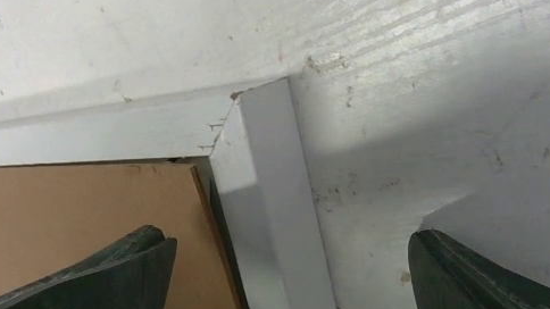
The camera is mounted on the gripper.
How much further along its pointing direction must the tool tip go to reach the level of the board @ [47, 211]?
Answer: 5.2 cm
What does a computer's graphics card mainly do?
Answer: It produces the images that are shown on the screen.
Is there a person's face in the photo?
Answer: No, there is no face in the photo.
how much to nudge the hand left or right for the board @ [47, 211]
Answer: left 11.4 cm
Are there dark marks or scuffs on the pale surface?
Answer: Yes, the pale surface has several dark marks and scuffs.
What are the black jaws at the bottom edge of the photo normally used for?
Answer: Gripping and holding objects.
